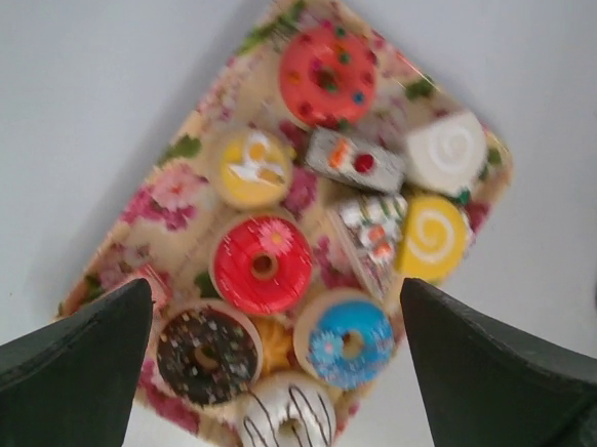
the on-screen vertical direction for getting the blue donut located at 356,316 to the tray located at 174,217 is up
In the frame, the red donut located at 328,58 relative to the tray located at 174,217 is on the right.
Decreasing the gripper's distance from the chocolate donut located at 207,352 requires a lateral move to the left.
